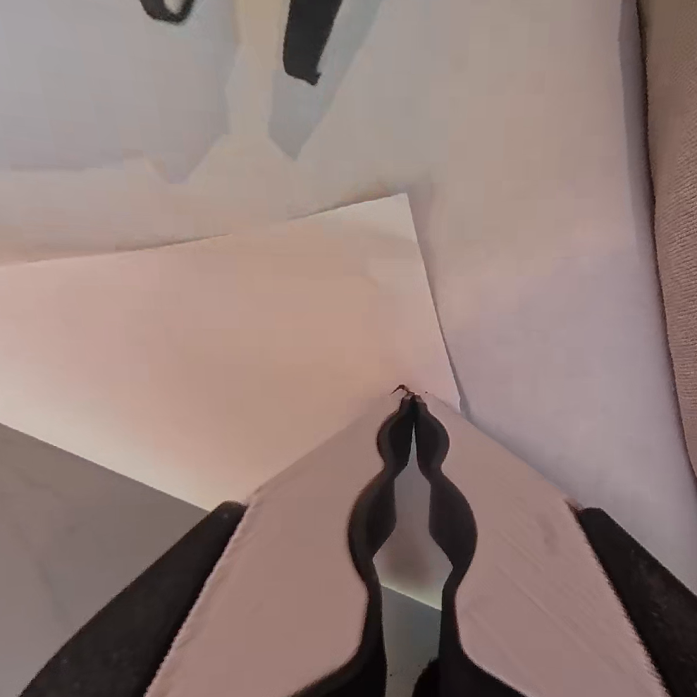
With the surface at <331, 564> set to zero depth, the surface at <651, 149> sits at 3 inches.
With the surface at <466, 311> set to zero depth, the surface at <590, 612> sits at -4 inches.
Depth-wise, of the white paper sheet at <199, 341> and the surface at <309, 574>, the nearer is the surface at <309, 574>.
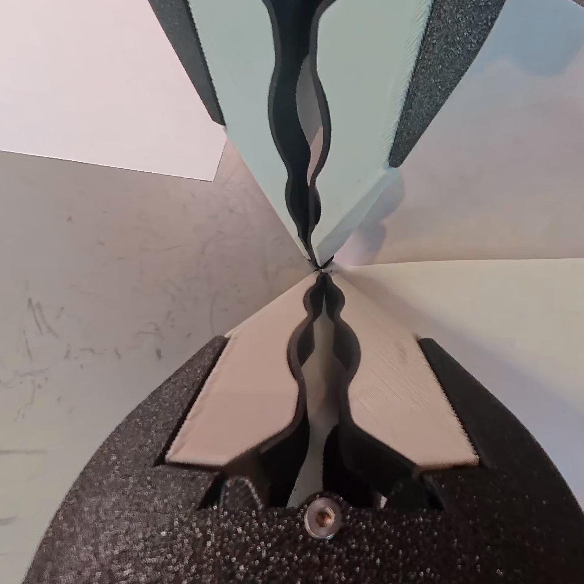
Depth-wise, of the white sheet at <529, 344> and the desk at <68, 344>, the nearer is the white sheet.
